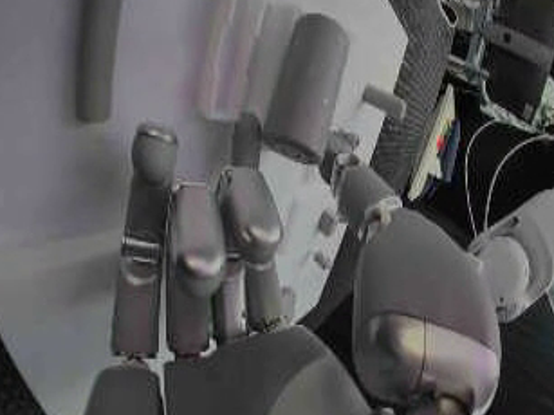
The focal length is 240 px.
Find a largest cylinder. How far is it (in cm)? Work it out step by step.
Pixel: (304, 87)
Edge pixels: (278, 79), (337, 95)
Apparent span = sqrt((337 - 278)^2 + (95 - 79)^2) = 61 px
Physical span ≈ 3.3 cm
Depth = focal length * physical span / apparent span = 240 * 3.3 / 61 = 13.0 cm
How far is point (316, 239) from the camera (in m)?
0.304
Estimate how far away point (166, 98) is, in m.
0.107
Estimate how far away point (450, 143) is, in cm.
127.1
